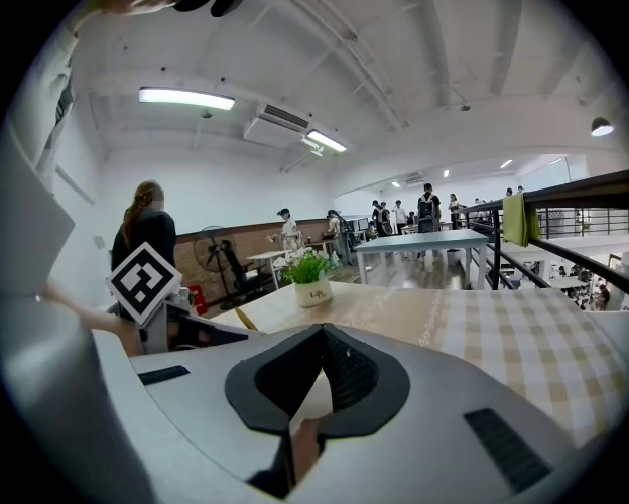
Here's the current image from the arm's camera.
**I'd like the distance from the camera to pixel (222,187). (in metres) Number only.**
2.39

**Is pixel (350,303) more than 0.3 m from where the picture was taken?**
Yes.

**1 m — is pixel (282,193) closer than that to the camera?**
No.

